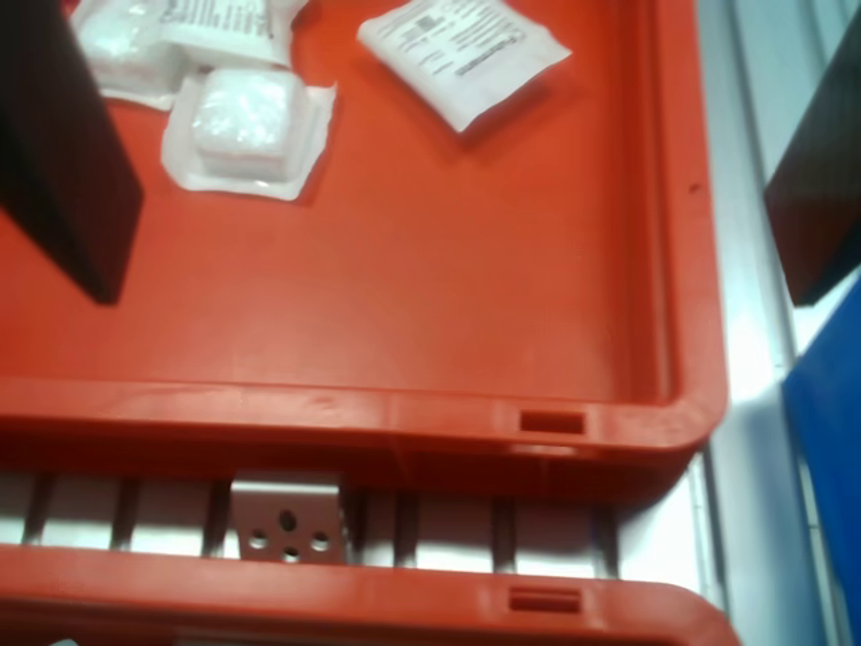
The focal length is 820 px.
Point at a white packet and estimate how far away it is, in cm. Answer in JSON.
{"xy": [464, 53], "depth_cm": 40.5}
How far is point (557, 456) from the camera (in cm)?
27.5
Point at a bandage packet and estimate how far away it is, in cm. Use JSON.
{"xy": [219, 32], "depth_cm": 41.6}
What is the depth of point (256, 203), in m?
0.407
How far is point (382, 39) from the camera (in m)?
0.417
